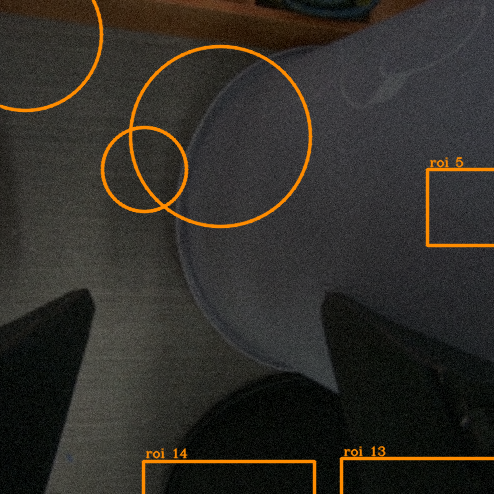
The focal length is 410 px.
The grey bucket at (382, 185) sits 7.1 cm from the gripper's fingertips.
